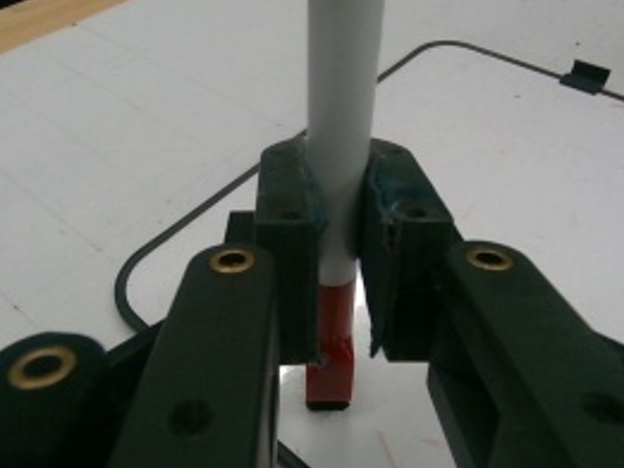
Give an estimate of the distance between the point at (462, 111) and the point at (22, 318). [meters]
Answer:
0.18 meters
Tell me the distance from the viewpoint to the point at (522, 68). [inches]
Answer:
9 inches
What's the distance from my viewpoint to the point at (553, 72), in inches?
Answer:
9 inches
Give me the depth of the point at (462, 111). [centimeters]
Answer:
22 centimeters
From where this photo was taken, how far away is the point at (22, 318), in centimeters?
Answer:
15 centimeters
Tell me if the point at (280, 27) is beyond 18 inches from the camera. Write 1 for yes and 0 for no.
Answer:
0
